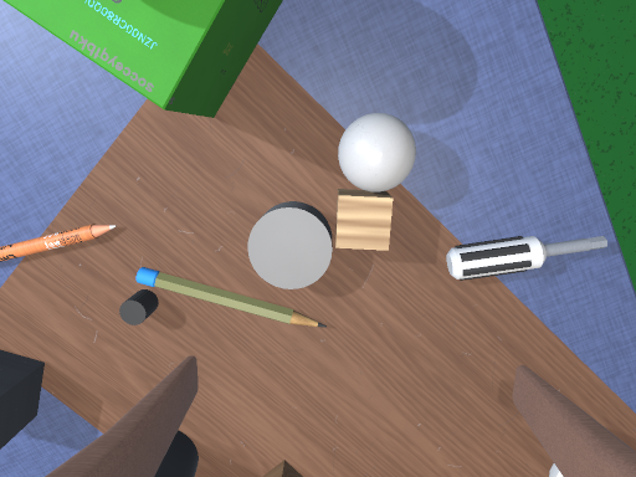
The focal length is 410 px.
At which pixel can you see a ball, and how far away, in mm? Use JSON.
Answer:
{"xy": [377, 152], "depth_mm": 207}

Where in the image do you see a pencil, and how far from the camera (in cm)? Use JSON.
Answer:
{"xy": [222, 297], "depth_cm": 26.5}

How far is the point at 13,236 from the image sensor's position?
0.893 ft

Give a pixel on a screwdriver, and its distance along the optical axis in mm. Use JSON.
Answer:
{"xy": [511, 255], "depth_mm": 241}

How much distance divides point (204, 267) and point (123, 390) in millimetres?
114

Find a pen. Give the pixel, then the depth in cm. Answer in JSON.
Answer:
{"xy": [52, 241], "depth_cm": 26.1}

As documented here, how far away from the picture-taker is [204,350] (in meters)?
0.286

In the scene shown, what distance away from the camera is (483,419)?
29.0cm

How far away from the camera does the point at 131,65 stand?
171 mm

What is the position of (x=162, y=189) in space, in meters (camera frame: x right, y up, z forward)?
(-0.099, 0.031, 0.260)

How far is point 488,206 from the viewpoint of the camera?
255mm

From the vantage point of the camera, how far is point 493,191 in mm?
252

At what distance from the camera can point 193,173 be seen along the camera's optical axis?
0.257 metres

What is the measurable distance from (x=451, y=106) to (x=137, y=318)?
23.3 cm

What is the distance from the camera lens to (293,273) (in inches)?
9.62

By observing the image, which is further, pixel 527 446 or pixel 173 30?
pixel 527 446

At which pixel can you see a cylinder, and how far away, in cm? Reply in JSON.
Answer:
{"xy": [291, 245], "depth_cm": 24.0}

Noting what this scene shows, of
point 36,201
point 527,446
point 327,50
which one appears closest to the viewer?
point 327,50

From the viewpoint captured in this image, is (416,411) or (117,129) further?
(416,411)

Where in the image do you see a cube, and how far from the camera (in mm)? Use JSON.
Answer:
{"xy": [363, 219], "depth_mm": 229}

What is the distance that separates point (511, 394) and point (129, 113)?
0.310 meters

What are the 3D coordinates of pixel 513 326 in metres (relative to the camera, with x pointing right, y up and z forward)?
(0.129, -0.058, 0.272)

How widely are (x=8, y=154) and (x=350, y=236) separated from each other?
0.222 meters
